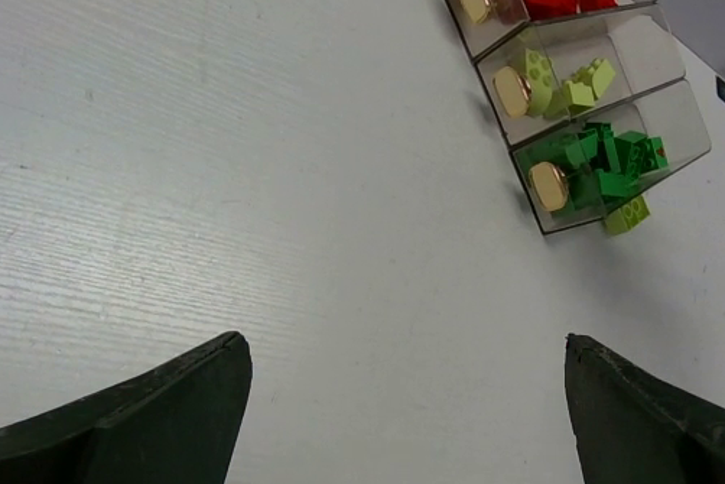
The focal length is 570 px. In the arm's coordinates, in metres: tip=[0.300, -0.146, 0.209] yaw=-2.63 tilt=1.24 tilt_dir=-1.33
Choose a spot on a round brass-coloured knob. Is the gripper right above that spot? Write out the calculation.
Round brass-coloured knob: pixel (546, 179)
Spot straight below the gripper: (188, 389)
Gap right in the picture ~ 0.237 m
Gap up in the picture ~ 0.171 m
Picture right, in the arm's axes = (cos(yaw), sin(yaw)) = (cos(-2.63), sin(-2.63)) = (-0.872, -0.490)
Picture up, in the arm's axes = (-sin(yaw), cos(yaw)) = (0.490, -0.872)
Move = gap right * picture right + gap up * picture up = 0.237 * (-0.872, -0.490) + 0.171 * (0.490, -0.872) = (-0.123, -0.265) m
New position = tip + move = (0.300, -0.146) + (-0.123, -0.265) = (0.177, -0.411) m
Distance to move = sqrt((-0.123)**2 + (-0.265)**2) = 0.292 m
Lined up (within 0.02 m)? 0.292 >= 0.02, so no
